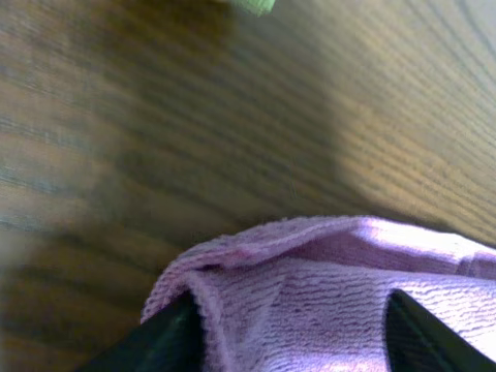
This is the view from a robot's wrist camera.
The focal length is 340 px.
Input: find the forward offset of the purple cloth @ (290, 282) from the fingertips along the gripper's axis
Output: 0.010m
